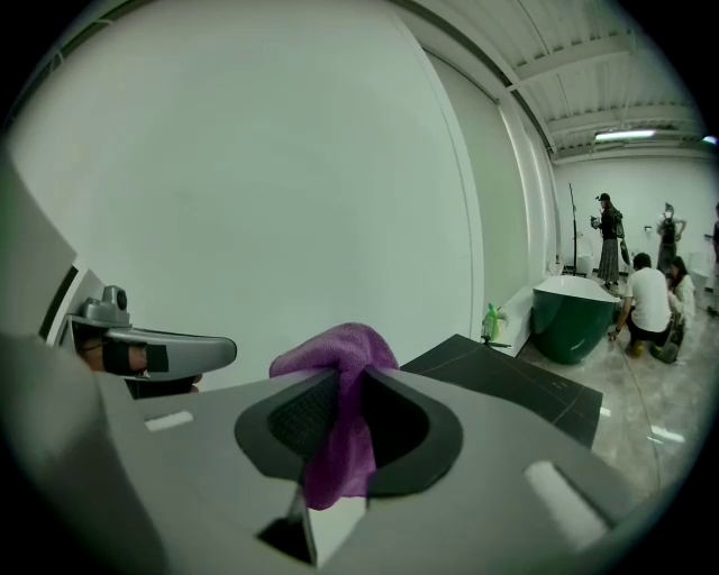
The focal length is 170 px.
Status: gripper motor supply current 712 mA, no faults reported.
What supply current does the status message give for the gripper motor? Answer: The gripper motor supply current is 712 mA.
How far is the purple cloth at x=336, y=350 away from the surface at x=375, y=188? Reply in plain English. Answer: In the real scene, the purple cloth at x=336, y=350 and the surface at x=375, y=188 are separated by 38.3 cm, point to point.
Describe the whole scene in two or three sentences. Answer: A grey gripper with dark pads holds a purple cloth in front of a large pale wall. To the right there is a dark slab-like surface, a green bottle and a tub that is dark green outside and white inside. Several people are standing or crouching on a shiny floor in the background, under a white ceiling with a lit strip light.
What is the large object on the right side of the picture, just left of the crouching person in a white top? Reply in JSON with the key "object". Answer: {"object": "bathtub"}
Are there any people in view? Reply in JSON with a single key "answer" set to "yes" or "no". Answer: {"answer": "yes"}
